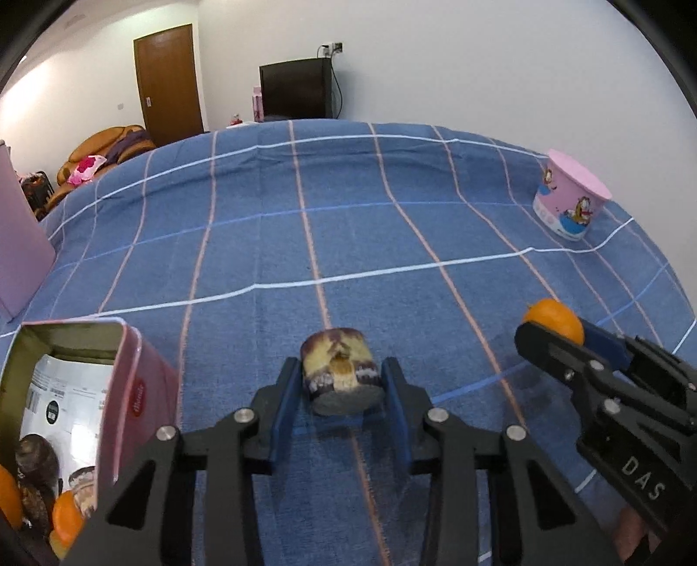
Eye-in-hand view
Let me know the depth of the point at (124, 204). A rough figure will do. Tell me briefly.

Maybe 220mm.

Of the point at (435, 385) and the point at (258, 227), which lies nearer to the camera? Tell me briefly.

The point at (435, 385), by the look of it.

Could you figure out which of the point at (140, 410) and the point at (494, 199) is farther away? Tell me briefly.

The point at (494, 199) is further away.

I'd like the distance from the camera to the point at (382, 240). A rough figure will do. Tell me briefly.

The camera is 204mm from the point at (382, 240).

What's the distance to the point at (341, 144) from the camera position? A rough figure will do. Tell me briefly.

It's roughly 248mm from the lens.

